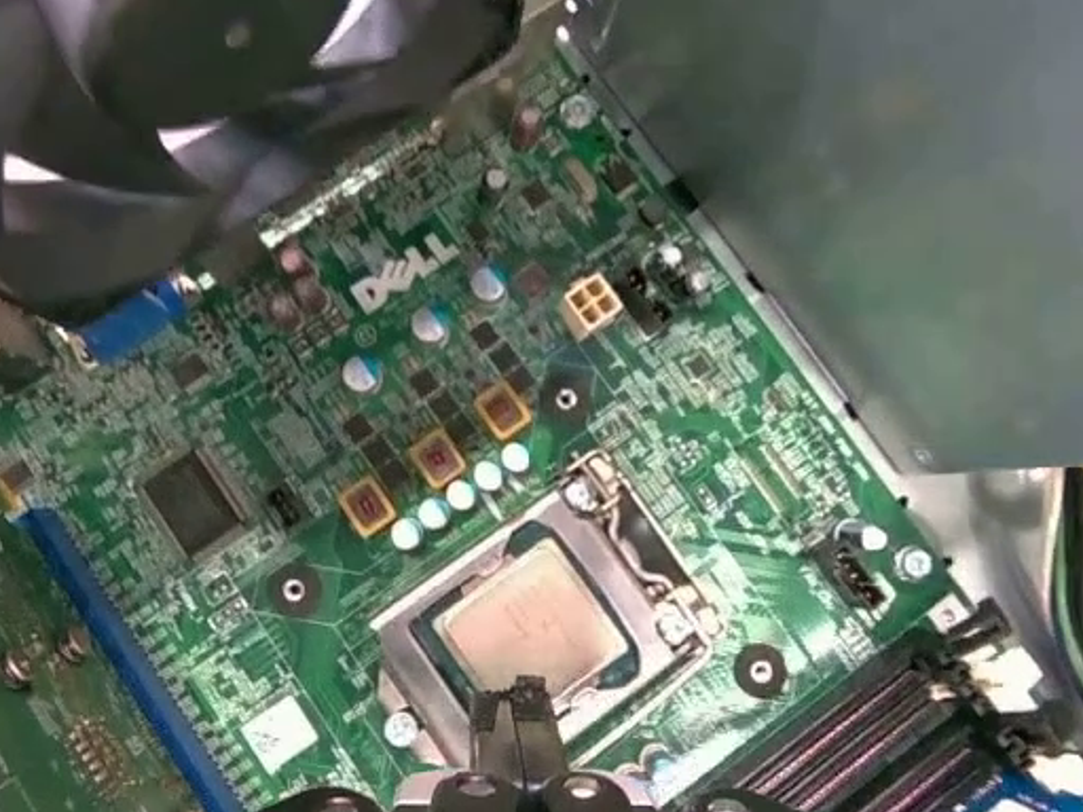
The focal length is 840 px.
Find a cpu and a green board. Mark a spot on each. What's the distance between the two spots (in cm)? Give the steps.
Cpu: at (525, 626), depth: about 18.2 cm
Green board: at (718, 385), depth: about 19.7 cm
Difference across the image: about 7.0 cm
Depth difference = 19.7 - 18.2 = 1.5 cm
Distance = sqrt(difference across the image^2 + depth difference^2) = sqrt(7.0^2 + 1.5^2) = 7.2 cm
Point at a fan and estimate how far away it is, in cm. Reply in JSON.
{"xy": [208, 22], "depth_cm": 9.7}
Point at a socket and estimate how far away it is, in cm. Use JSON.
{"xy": [396, 650], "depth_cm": 18.1}
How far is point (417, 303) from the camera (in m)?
0.197
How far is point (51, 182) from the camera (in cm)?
12.8
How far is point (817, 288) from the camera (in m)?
0.187
